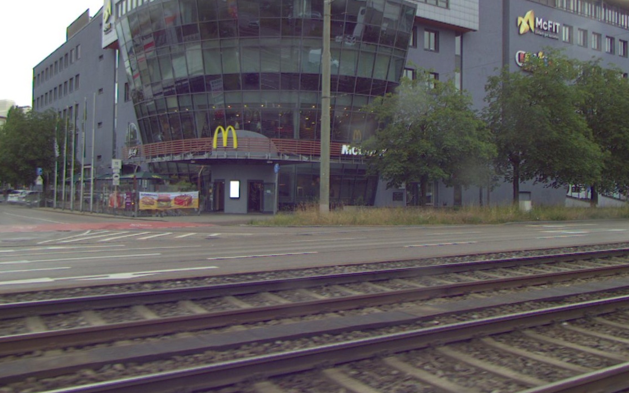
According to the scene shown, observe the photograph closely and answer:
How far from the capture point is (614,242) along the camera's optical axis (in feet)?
48.1

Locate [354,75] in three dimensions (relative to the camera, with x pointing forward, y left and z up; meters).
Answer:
(40.82, -2.82, 8.63)

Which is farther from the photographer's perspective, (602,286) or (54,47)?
(54,47)

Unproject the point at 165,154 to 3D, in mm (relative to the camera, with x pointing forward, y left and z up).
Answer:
(38368, 10745, 2895)

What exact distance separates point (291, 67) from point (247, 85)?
343 cm

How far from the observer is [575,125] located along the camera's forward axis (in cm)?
3551

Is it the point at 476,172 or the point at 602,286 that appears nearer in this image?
the point at 602,286

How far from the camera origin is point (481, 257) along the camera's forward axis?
1083 cm

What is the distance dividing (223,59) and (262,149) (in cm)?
715

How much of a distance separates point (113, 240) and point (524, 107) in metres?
26.3

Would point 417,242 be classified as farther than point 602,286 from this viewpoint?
Yes

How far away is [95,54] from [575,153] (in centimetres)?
4748

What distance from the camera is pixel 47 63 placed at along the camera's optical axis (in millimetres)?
74322

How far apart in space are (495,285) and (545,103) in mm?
28847

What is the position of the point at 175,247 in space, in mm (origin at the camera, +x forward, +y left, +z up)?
(13321, 3446, -1205)

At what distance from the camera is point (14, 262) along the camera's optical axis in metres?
10.4

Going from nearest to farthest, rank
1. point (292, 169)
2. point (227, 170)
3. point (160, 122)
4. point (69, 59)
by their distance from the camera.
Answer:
1. point (227, 170)
2. point (292, 169)
3. point (160, 122)
4. point (69, 59)

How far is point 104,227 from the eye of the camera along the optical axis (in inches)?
829

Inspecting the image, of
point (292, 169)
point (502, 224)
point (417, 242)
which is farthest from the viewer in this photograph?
point (292, 169)

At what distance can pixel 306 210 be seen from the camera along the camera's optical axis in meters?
27.1

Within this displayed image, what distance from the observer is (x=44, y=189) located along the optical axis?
47.7m

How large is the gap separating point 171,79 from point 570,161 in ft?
90.5

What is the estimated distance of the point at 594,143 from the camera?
112 ft
